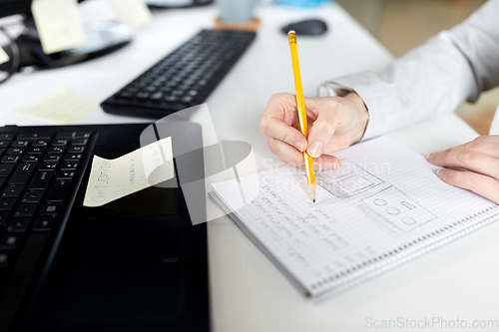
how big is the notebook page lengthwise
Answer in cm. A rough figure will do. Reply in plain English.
Physically, the notebook page is about 22 centimetres in length.
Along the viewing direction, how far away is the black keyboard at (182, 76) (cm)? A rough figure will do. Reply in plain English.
The black keyboard at (182, 76) is at a depth of 60 centimetres.
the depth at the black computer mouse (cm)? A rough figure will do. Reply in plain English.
The range from the camera to the black computer mouse is 83 centimetres.
